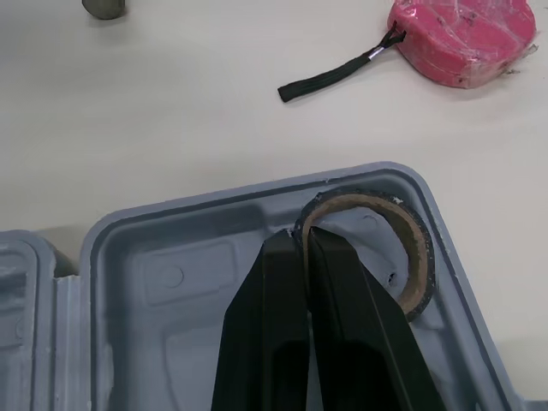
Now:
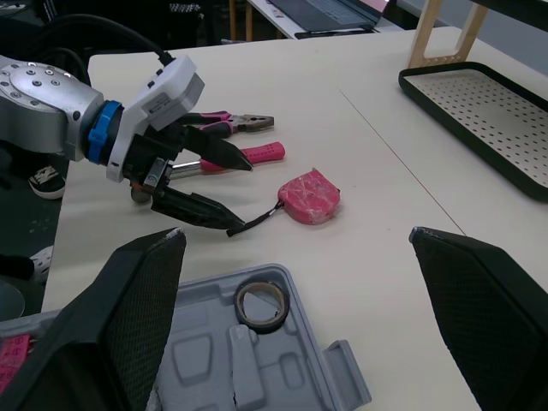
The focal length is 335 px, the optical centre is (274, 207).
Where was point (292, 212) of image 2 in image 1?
[421, 56]
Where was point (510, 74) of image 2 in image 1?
out of view
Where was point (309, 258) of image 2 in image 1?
[453, 160]
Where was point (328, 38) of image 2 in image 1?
out of view
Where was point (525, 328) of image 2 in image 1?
on the gripper
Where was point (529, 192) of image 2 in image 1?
out of view
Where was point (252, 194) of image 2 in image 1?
[331, 15]
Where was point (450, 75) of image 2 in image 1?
out of view
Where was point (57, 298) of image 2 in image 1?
out of view
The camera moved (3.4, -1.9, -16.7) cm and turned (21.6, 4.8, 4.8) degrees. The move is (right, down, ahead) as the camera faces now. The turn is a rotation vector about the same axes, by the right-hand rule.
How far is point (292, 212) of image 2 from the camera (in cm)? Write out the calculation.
Same point in image 1: (421, 56)
Lens distortion: small
Corrected for the turn = (421, 56) rotated by (-21.6, -4.8, -4.8) degrees = (370, 185)
Disparity in x = 370 - 292 = 78 px
Pixels from centre = 370 - 274 = 96 px
Depth = (focal length * move right - pixels from centre * move ahead) / disparity = (335 * 3.4 - 96 * (-16.7)) / 78 = (1139 - (-1603.2)) / 78 = 2742.2 / 78 = 35.2 cm
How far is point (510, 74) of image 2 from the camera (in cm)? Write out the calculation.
Same point in image 1: out of view, so can't triangulate
Depth by eye ~ 60.9 cm
